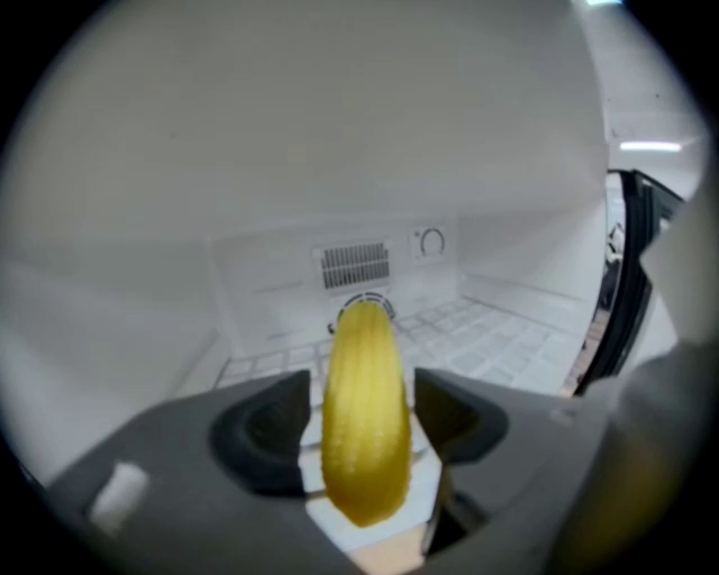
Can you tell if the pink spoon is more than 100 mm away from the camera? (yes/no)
No pink spoon in view, so I can't say.
Order the corn and the surface at (333, 317) by distance to the camera: which is closest?
The corn is closest.
